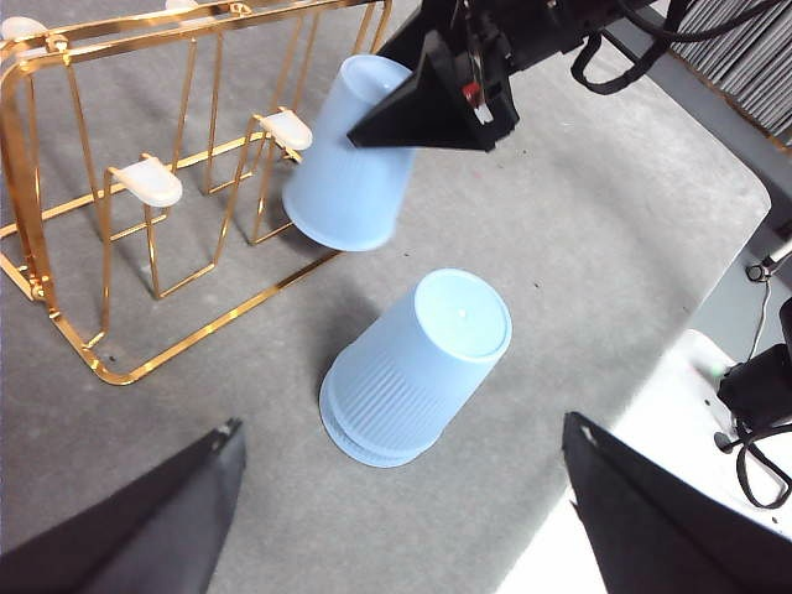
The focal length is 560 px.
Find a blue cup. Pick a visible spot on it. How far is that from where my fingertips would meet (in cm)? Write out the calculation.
Where the fingertips would meet: at (409, 432), depth ≈ 12.3 cm
Blue cup: at (400, 383), depth ≈ 30.1 cm
Forward = object depth - fingertip depth = 30.1 - 12.3 = 17.8 cm
Right of the fingertips ≈ -0.4 cm
Down from the fingertips ≈ 1.6 cm
Distance = √(forward² + right² + down²) = √(17.8² + (-0.4)² + 1.6²) = 17.9 cm
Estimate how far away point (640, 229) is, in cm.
64.2
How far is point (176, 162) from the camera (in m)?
0.40
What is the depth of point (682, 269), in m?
0.63
